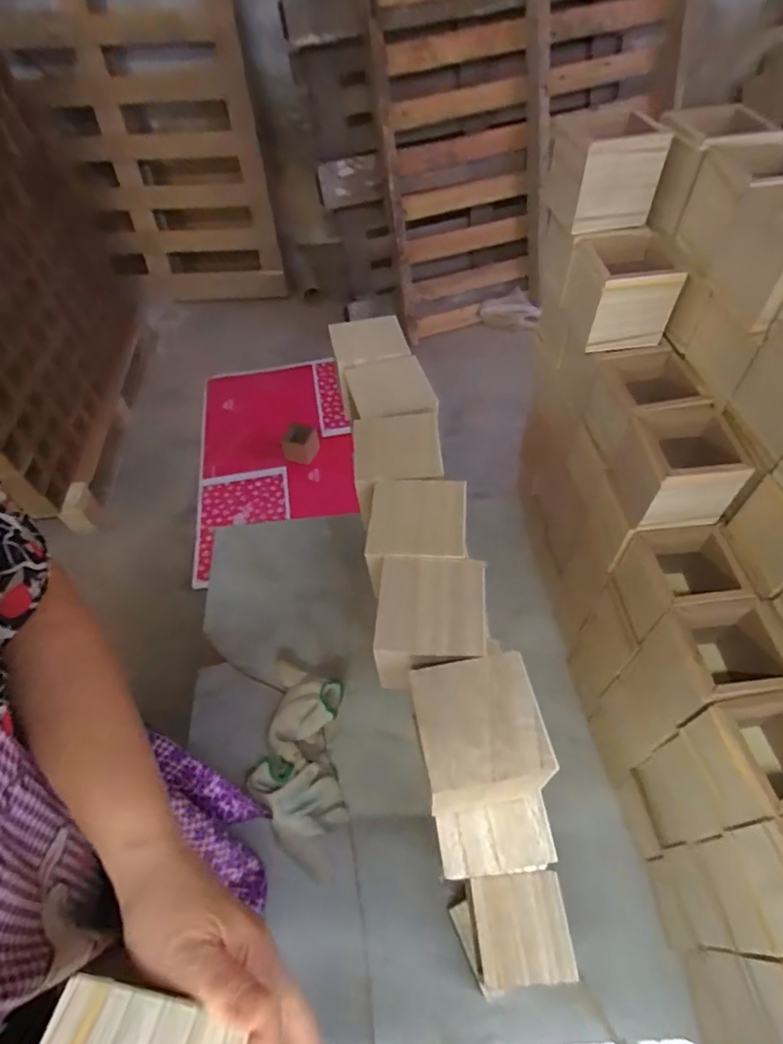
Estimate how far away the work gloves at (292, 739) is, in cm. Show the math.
Edges: (288, 663), (295, 837)
True span: about 26.3 cm
Span in the image = sqrt((295 - 288)^2 + (837 - 663)^2) = 174 px
Focal length: about 540 px
Depth = focal length * true span / span in the image = 540 * 26.3 / 174 = 81.6 cm
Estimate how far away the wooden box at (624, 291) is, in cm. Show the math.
Edges: (566, 287), (683, 287)
True span: about 13.7 cm
Span in the image = 683 - 566 = 117 px
Depth = focal length * true span / span in the image = 540 * 13.7 / 117 = 63.2 cm
